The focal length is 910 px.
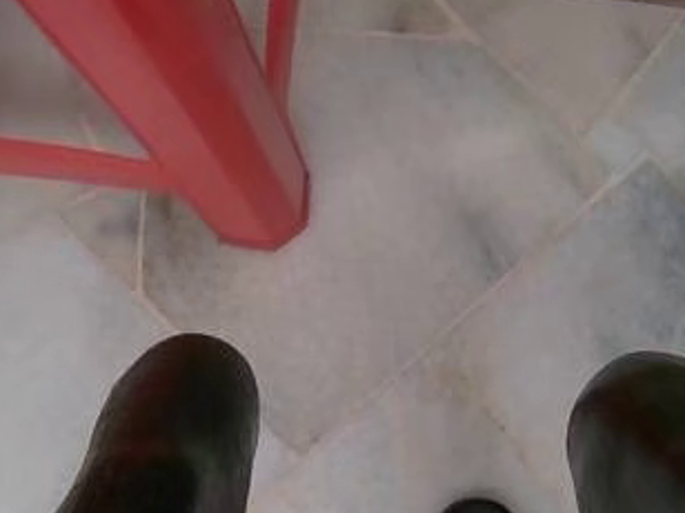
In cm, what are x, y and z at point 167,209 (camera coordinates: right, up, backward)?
(-13.2, 3.4, -68.6)

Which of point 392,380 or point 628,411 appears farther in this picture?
point 392,380

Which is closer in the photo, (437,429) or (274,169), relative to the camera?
(274,169)

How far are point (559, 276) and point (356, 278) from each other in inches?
5.88

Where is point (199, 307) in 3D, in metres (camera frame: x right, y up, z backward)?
(-0.108, -0.039, -0.672)

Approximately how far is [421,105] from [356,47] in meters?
0.067

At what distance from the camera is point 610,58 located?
2.270ft

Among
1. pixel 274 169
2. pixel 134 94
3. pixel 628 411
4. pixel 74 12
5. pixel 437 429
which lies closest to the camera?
pixel 628 411

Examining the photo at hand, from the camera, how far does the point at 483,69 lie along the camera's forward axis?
69.6 centimetres

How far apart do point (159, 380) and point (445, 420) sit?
0.572 meters

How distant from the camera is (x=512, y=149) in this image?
683 mm

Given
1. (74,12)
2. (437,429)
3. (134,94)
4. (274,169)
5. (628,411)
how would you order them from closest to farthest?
(628,411), (74,12), (134,94), (274,169), (437,429)

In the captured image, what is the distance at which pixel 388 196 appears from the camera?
0.681 m

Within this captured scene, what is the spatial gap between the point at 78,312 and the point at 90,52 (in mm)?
325

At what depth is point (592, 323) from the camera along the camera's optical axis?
0.654 m

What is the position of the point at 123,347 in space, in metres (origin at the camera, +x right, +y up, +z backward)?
(-0.164, -0.069, -0.668)

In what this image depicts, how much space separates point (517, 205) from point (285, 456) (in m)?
0.253

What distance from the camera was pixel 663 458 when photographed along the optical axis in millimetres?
79

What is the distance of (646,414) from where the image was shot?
0.288ft

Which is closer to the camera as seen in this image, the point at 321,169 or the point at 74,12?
the point at 74,12

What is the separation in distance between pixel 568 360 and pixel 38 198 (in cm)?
41.6

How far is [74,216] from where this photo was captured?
69.0 cm

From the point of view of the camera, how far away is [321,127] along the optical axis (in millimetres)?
695
